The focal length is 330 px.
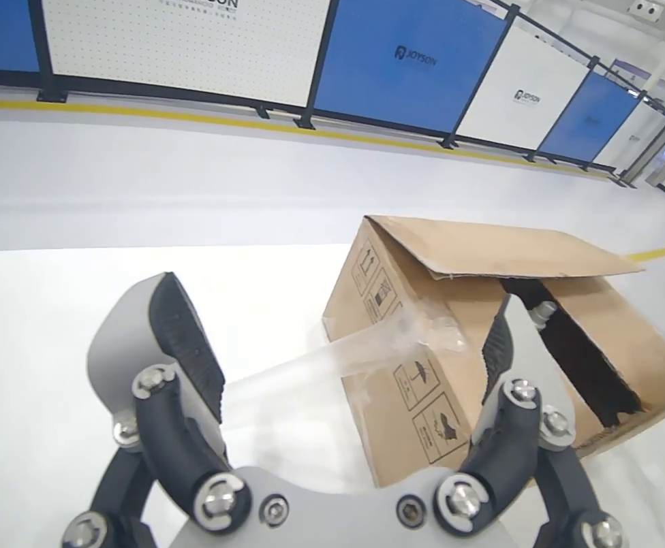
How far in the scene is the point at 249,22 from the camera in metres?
1.846

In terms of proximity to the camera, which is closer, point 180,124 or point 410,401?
point 410,401

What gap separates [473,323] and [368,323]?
9.1 centimetres

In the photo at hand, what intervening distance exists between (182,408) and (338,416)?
0.944 feet

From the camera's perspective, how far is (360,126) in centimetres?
272.0

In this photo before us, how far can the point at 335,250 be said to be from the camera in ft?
1.710

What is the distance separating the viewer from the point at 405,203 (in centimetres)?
207.5

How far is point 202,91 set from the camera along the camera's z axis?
2017 millimetres

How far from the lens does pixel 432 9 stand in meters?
2.143

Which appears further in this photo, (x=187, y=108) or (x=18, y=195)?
(x=187, y=108)

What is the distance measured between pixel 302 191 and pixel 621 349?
5.470ft

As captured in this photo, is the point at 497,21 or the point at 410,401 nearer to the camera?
the point at 410,401

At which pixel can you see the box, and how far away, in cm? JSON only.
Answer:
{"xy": [395, 436], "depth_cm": 25.8}

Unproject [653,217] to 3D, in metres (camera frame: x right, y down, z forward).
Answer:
(4.034, -0.719, 3.752)

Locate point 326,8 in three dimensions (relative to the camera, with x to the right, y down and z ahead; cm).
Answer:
(-4.4, -160.0, 193.2)

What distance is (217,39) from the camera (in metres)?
1.844

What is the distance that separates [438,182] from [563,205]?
4.876 feet

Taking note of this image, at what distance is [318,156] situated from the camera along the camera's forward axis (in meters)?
2.141
